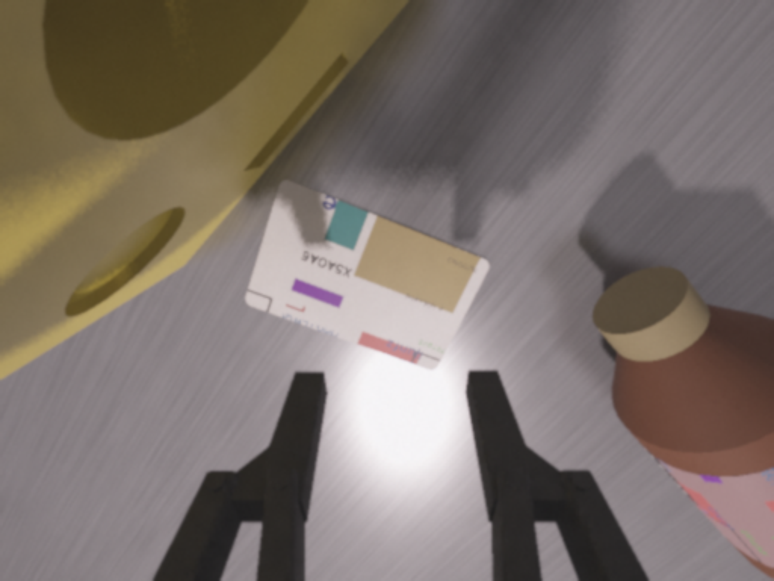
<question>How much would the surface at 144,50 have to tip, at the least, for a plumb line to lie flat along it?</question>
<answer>around 44°</answer>
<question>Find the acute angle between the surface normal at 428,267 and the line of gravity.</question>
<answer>around 0°</answer>
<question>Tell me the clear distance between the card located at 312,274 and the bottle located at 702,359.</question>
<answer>around 4.0cm</answer>
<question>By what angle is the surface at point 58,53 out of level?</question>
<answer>around 76°</answer>
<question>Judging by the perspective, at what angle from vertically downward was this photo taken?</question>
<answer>around 21°</answer>
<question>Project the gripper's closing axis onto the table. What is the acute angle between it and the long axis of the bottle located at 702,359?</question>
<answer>around 47°</answer>
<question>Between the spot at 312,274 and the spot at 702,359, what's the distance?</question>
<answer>around 13.4cm</answer>
